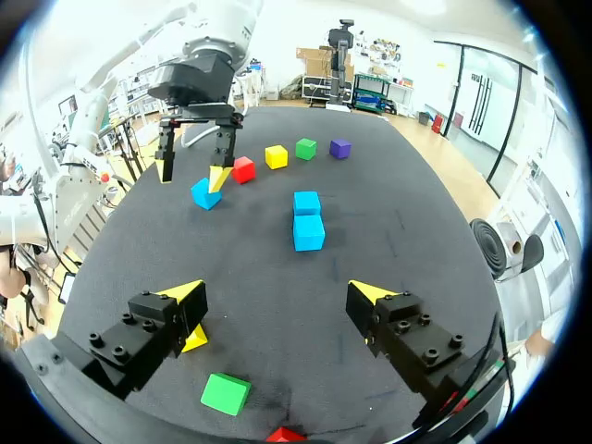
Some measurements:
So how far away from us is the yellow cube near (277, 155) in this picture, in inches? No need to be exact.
about 13 inches
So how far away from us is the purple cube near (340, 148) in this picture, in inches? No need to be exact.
about 14 inches
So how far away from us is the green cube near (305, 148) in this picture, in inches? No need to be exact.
about 14 inches
